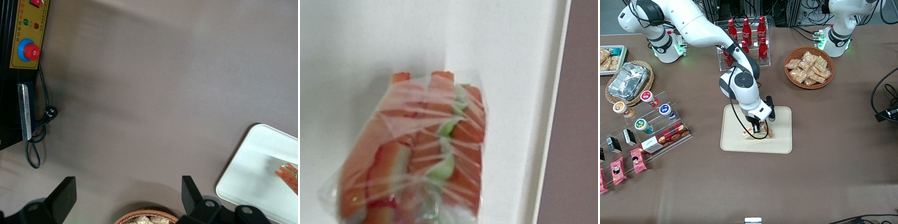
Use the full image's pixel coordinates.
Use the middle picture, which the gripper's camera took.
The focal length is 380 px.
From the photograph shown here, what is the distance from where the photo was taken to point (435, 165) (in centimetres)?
12.6

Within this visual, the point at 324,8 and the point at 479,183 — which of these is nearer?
the point at 479,183

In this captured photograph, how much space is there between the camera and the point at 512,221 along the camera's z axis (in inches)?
10.44

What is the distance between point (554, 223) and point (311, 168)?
17.4 centimetres

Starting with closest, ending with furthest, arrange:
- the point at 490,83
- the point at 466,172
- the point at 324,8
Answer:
the point at 466,172
the point at 324,8
the point at 490,83

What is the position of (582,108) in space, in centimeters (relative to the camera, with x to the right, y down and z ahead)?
(9.8, -0.3, 27.6)

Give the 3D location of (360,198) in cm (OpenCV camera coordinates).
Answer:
(-2.7, 2.7, 11.7)

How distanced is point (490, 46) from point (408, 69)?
59 millimetres

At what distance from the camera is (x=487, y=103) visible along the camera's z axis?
25.7 centimetres

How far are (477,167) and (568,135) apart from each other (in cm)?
16.2

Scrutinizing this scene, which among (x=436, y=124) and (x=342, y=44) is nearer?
(x=436, y=124)

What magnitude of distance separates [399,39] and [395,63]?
0.052 ft

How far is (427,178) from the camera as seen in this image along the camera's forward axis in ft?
0.399

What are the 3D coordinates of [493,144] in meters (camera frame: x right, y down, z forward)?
(0.031, 0.022, 0.259)

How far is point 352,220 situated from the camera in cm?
11.7

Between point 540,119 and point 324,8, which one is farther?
point 540,119

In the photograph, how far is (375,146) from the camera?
133 mm

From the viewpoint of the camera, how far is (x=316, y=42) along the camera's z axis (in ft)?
0.751

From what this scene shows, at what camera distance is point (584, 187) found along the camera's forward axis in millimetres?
280

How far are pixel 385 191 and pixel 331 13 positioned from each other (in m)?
0.151

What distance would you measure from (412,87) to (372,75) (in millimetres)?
75

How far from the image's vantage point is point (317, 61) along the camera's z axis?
0.230 m

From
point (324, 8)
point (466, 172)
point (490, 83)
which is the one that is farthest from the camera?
point (490, 83)
